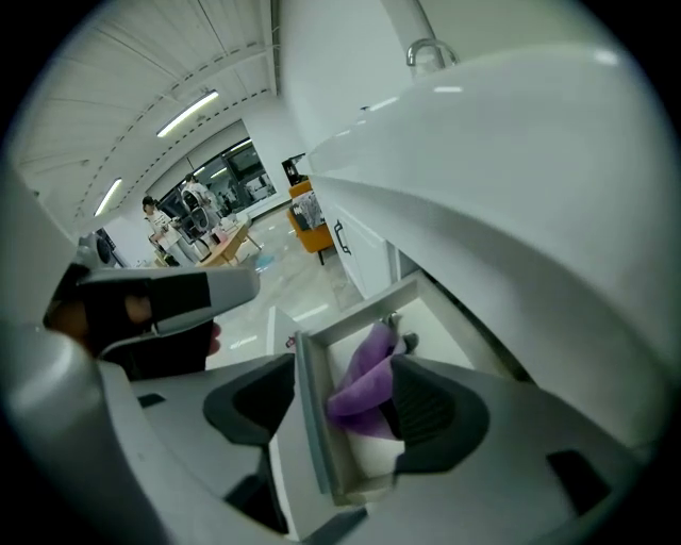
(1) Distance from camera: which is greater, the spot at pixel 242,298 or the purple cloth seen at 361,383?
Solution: purple cloth seen at 361,383
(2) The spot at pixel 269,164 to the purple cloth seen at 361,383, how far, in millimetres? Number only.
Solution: 4486
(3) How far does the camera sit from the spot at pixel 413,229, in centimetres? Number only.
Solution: 14.2
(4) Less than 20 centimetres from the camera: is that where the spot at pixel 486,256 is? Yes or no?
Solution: Yes.
